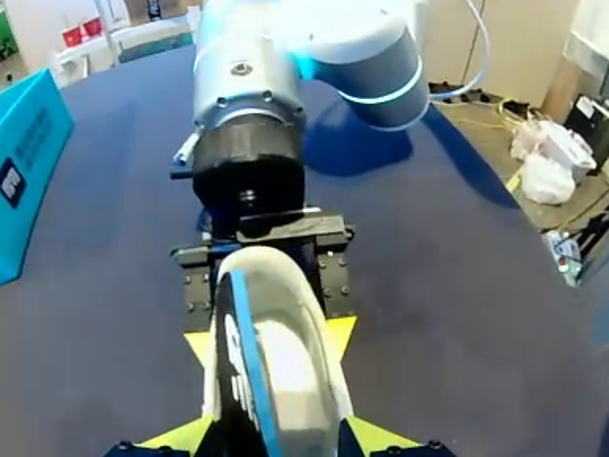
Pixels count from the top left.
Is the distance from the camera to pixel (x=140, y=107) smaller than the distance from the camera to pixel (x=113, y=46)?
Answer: Yes.
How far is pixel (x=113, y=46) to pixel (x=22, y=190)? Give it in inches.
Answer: Roughly 55.6 inches.
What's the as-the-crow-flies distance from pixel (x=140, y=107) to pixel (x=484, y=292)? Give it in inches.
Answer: 23.4 inches
